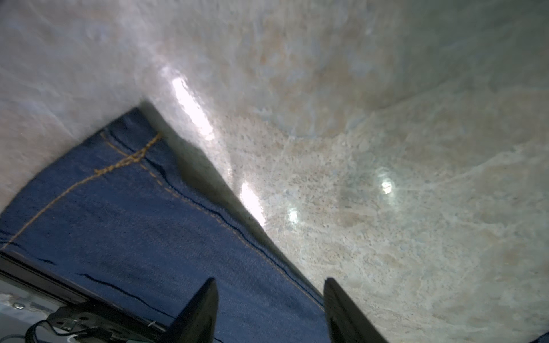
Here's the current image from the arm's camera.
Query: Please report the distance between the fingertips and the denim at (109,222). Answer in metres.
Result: 0.11
